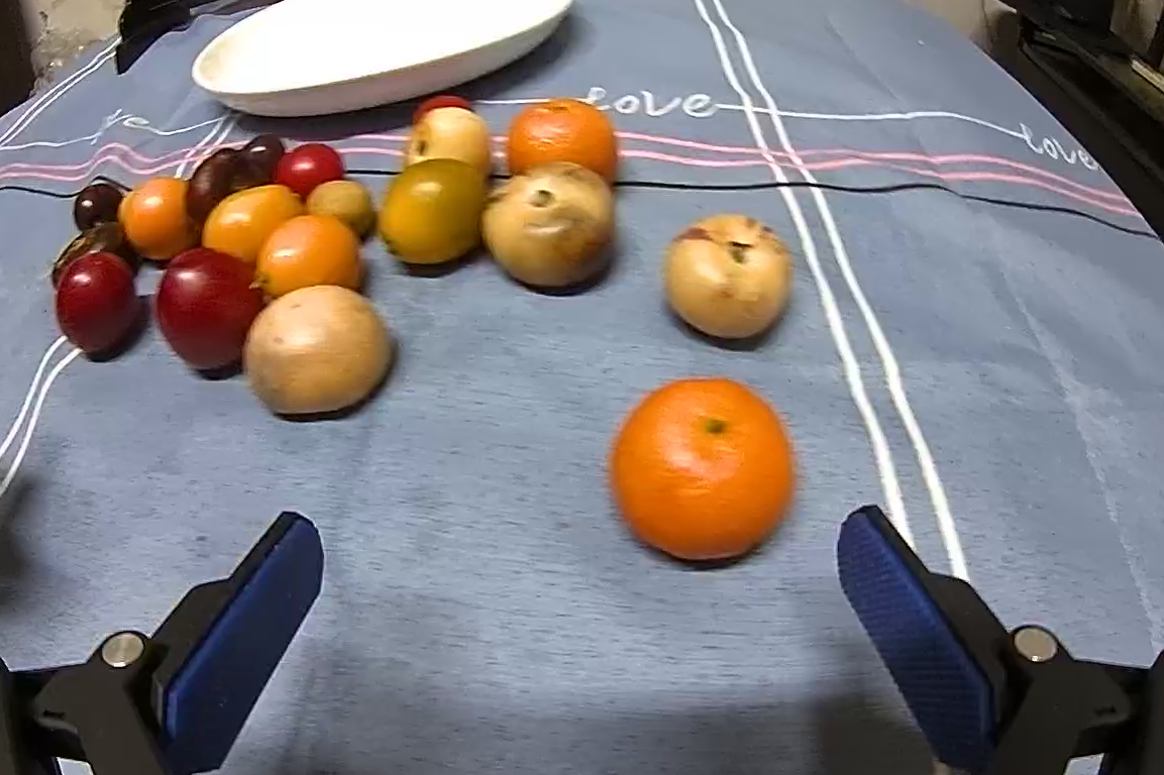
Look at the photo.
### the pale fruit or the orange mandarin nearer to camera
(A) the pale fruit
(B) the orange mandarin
B

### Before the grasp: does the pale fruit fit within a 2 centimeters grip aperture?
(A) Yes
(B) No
B

